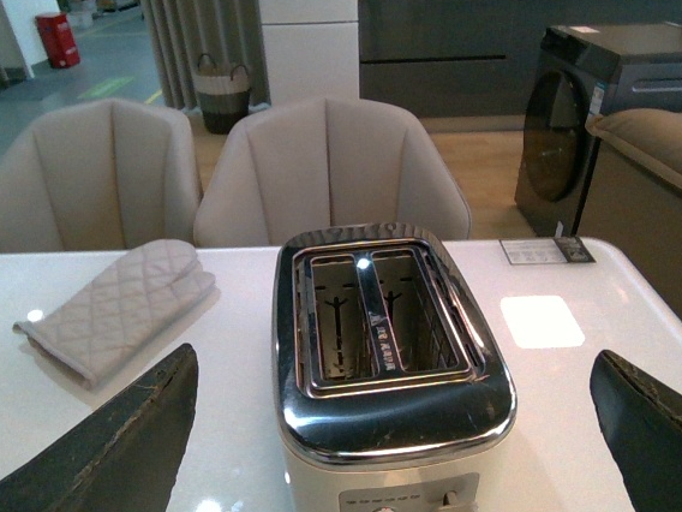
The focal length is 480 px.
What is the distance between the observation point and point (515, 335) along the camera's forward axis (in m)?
0.604

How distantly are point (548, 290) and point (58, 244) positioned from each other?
95.5cm

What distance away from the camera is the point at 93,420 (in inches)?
3.00

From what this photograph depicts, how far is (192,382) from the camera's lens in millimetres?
99

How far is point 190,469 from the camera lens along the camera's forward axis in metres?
0.462

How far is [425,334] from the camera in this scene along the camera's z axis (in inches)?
15.98

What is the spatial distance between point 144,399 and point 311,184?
2.838 ft

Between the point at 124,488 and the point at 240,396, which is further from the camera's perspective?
the point at 240,396

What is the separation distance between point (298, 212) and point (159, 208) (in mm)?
282

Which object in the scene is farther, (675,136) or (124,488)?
(675,136)

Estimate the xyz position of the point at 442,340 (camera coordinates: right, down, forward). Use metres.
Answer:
(0.075, 0.063, 0.351)

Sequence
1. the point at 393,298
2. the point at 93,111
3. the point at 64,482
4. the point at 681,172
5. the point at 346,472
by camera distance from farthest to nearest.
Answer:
the point at 681,172 > the point at 93,111 > the point at 393,298 > the point at 346,472 > the point at 64,482

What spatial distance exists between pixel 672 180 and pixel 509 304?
90.1cm

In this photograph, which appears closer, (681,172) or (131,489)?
(131,489)

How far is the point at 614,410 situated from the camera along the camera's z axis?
9.1 cm

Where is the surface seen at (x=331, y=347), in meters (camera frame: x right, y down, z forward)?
(-0.009, 0.090, 0.467)

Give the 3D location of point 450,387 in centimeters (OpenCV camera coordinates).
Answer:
(6.8, 8.1, 29.2)

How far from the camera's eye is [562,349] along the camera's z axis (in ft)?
1.918

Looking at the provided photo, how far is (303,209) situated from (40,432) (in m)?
0.565

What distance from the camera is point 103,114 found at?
95.6 cm

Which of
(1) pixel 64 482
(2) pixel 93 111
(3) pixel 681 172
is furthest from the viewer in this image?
(3) pixel 681 172

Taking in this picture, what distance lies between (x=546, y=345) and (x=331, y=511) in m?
0.403

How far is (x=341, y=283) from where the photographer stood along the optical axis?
43.5 cm
